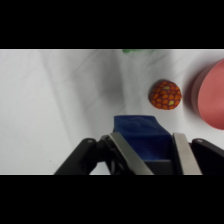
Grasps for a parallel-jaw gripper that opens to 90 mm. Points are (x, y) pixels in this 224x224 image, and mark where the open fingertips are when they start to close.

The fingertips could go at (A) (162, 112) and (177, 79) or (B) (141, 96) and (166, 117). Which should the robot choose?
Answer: A

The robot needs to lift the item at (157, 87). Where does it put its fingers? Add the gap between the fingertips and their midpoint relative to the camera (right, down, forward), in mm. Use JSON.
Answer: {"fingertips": [[149, 105], [180, 86]], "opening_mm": 89, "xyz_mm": [131, -44, 305]}

